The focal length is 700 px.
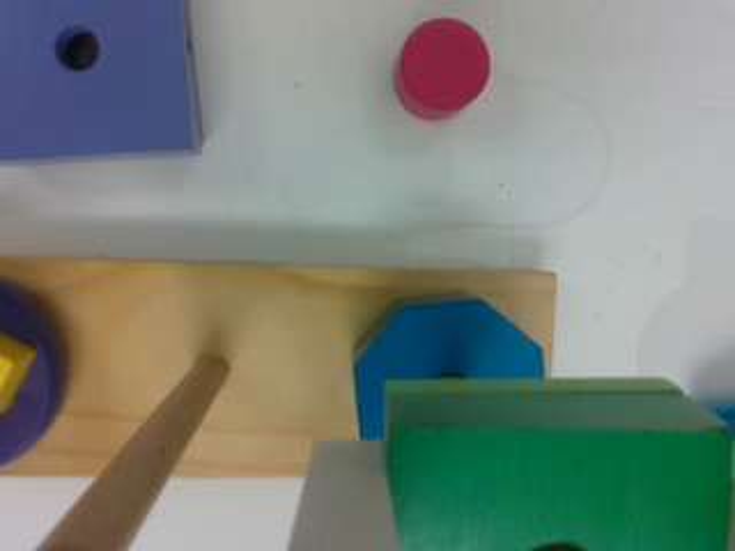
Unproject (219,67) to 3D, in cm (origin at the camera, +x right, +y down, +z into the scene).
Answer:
(-6.2, -8.5, 29.1)

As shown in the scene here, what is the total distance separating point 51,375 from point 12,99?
0.340 feet

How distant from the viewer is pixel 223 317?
0.28 metres

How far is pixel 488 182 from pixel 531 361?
8.3 centimetres

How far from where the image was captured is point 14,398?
0.26 meters

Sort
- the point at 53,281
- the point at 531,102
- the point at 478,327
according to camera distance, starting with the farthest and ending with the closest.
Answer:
the point at 531,102 → the point at 53,281 → the point at 478,327

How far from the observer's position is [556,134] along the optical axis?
0.984 ft

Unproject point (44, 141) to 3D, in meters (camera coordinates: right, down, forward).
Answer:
(-0.121, -0.049, 0.265)

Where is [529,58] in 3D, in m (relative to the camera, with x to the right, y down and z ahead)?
(0.067, -0.090, 0.297)

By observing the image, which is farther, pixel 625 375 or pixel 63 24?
pixel 625 375

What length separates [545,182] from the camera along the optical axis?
0.988ft

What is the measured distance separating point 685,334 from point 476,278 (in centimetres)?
10.0

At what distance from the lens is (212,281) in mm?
279

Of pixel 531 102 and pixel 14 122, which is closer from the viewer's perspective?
pixel 14 122

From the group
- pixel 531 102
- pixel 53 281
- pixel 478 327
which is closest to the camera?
pixel 478 327

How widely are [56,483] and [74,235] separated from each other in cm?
10.5

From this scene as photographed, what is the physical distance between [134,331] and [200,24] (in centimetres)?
12.8

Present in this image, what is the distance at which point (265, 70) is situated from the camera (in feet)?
0.96

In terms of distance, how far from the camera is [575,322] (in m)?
0.31

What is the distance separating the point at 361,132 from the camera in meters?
0.30

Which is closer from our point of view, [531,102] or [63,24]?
[63,24]

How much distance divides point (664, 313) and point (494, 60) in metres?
0.13

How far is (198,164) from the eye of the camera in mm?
294
